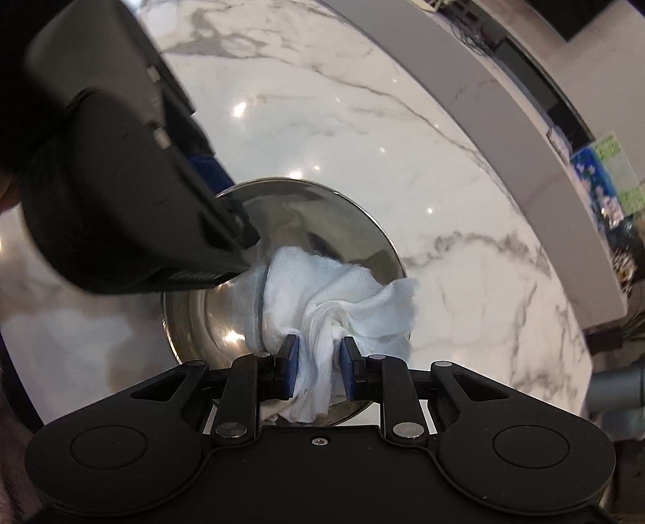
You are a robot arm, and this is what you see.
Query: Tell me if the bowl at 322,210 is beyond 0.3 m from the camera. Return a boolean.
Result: false
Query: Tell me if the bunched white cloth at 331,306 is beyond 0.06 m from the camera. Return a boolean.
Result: true
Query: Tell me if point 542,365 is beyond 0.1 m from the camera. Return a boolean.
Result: true
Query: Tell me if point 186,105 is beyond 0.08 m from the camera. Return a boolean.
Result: true
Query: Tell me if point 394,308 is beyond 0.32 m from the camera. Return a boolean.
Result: false
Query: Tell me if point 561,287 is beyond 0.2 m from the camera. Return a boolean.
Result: true
